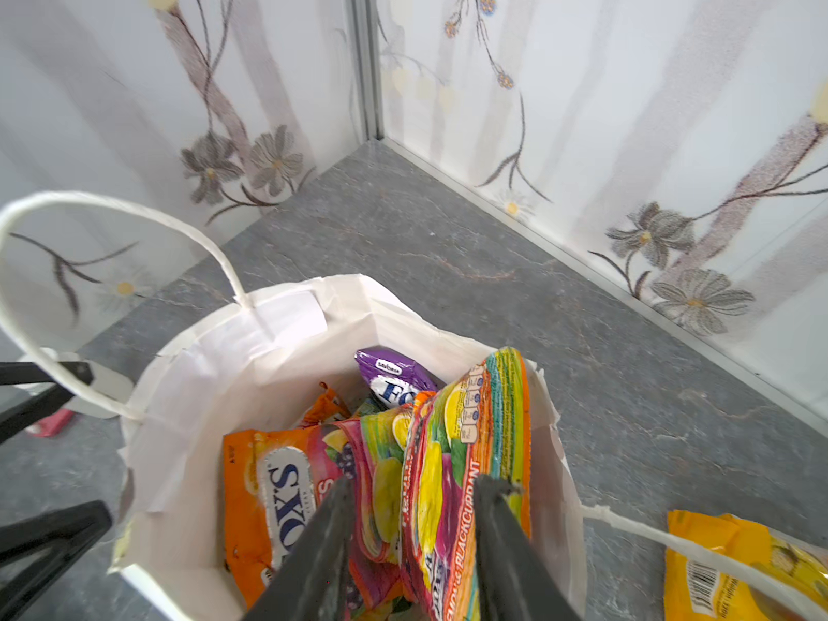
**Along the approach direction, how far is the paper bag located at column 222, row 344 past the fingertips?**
11.7 centimeters

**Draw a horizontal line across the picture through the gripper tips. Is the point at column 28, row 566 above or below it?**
below

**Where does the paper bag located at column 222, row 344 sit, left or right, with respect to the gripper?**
left

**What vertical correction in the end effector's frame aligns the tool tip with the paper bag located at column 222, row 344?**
3.1 centimeters down

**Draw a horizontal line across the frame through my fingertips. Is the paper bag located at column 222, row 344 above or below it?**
above

